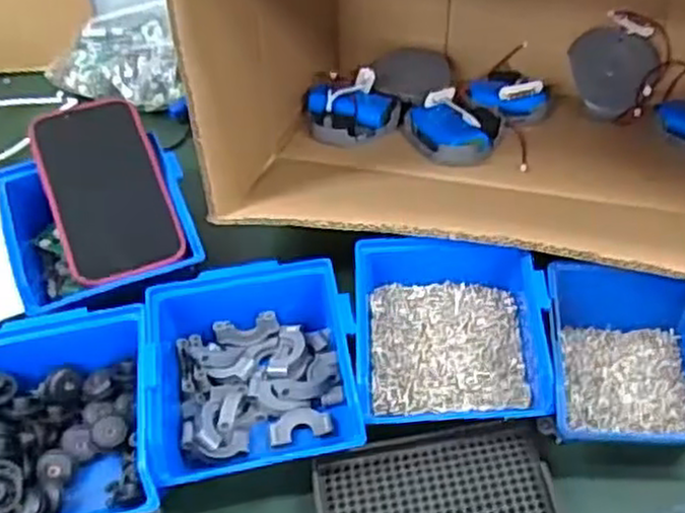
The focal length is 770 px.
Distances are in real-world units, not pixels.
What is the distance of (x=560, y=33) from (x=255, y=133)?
0.966 feet

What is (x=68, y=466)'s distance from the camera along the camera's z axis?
479mm

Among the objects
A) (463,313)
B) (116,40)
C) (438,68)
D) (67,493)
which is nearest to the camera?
(67,493)

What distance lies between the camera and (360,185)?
1.883 feet

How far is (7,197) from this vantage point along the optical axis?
1.972 feet

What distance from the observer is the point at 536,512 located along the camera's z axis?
0.422m

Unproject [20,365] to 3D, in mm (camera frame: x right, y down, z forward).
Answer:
(-194, 68, 503)

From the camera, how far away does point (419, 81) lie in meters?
0.693

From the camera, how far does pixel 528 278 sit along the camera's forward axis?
0.479 m

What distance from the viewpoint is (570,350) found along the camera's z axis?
507 mm

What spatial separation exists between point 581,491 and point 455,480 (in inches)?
3.01

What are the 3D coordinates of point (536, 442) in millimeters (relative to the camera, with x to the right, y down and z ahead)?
(119, 114, 453)

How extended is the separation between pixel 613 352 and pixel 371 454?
180 mm

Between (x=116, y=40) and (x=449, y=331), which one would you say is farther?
(x=116, y=40)

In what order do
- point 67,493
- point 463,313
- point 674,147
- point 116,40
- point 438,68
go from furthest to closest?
point 116,40 > point 438,68 > point 674,147 > point 463,313 > point 67,493

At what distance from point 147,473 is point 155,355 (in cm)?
7.1

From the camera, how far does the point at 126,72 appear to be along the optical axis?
2.478 ft

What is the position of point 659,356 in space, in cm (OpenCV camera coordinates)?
(21.5, 6.8, 49.4)

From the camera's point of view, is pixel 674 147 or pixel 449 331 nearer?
pixel 449 331

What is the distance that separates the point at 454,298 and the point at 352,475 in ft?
0.463

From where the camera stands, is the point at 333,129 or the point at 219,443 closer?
the point at 219,443

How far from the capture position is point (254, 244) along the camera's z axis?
626 millimetres

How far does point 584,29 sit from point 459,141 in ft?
0.583
